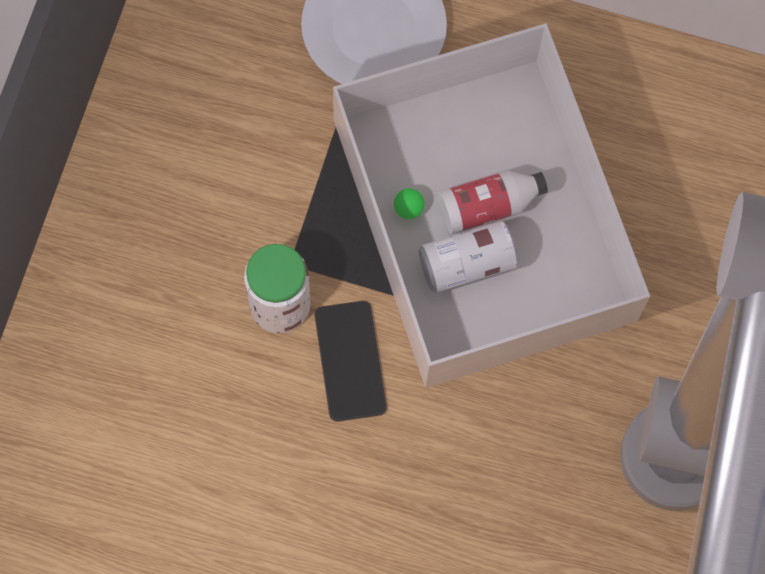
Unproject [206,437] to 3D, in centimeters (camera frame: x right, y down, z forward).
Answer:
(-23.1, 19.8, 262.2)

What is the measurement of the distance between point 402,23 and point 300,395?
550 millimetres

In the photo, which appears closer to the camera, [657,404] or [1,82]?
[657,404]

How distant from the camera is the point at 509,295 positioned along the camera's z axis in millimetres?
2682

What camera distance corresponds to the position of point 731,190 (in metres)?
2.73

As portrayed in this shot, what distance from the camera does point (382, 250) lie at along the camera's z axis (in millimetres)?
2646

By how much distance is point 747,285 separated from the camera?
1992 millimetres

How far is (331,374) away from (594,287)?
14.78 inches

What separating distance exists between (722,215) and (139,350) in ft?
2.66

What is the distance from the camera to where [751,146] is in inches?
108.32

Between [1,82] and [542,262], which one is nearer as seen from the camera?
[542,262]

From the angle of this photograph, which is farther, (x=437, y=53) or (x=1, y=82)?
(x=1, y=82)

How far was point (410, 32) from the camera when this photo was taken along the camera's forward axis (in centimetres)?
278.6

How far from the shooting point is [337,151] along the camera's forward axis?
273.8cm

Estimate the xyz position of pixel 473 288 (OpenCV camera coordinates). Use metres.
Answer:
(0.123, 0.003, 2.683)

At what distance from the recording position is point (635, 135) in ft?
9.03

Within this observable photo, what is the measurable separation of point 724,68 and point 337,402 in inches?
28.46
